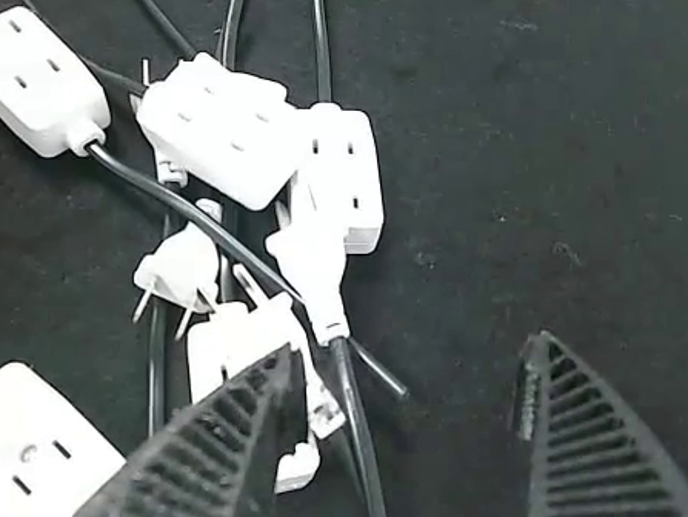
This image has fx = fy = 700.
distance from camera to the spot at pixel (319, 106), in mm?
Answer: 242 millimetres
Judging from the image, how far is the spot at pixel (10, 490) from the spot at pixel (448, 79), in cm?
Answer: 20.9 centimetres
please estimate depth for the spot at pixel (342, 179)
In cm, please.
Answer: 22.9 centimetres
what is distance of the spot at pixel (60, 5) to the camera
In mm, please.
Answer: 267 millimetres
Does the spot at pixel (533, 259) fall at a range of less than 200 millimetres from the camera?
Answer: nope
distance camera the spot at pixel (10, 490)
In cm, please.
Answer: 17.6 centimetres
